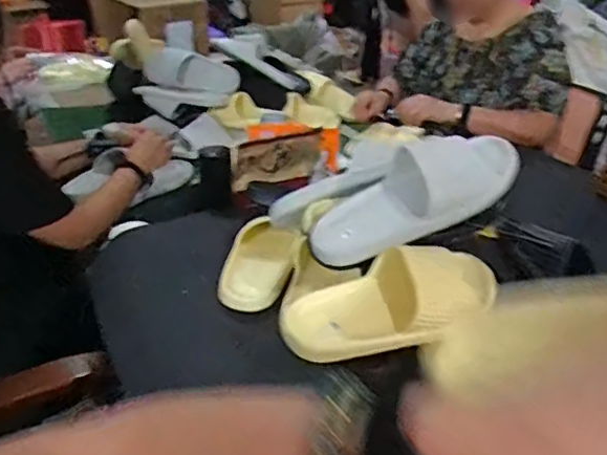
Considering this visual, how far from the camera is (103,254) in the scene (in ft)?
3.242

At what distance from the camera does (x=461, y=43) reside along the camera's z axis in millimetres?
1551

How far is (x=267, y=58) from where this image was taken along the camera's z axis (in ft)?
5.510

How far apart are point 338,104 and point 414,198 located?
1.111m

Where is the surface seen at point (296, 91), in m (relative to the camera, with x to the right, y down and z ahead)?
(-0.021, -0.395, 1.724)

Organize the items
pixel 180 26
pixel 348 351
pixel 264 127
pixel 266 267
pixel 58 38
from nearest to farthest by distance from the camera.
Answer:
pixel 348 351 < pixel 266 267 < pixel 264 127 < pixel 180 26 < pixel 58 38

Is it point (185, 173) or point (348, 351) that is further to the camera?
point (185, 173)

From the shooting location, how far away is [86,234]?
1194 millimetres

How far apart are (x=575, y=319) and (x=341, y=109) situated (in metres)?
1.503

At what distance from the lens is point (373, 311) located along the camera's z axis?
704 millimetres

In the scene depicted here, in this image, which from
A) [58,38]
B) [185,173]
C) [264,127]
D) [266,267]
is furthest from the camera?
[58,38]

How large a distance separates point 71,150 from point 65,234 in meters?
0.329

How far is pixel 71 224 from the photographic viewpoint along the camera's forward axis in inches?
44.88

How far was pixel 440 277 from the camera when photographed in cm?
69.3

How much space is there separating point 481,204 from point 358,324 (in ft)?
0.650

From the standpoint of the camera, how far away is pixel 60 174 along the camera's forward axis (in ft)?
4.687

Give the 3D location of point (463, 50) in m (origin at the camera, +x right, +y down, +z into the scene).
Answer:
(0.415, -0.457, 1.543)

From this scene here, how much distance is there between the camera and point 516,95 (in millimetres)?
1433

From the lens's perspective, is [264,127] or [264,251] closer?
[264,251]

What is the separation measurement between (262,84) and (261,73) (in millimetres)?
30

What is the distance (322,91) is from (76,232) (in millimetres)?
889

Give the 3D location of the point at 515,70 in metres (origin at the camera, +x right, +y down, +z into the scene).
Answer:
(0.494, -0.366, 1.392)

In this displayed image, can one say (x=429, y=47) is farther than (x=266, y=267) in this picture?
Yes
